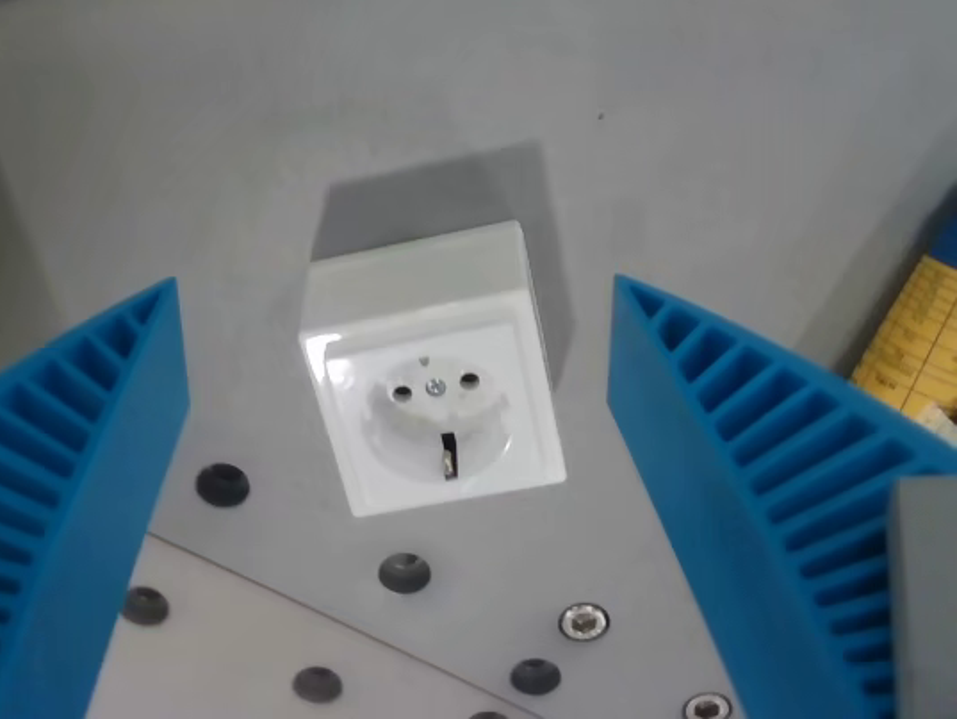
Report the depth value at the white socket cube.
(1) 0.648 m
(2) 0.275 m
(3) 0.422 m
(2)
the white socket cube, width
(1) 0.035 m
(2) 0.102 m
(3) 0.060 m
(3)
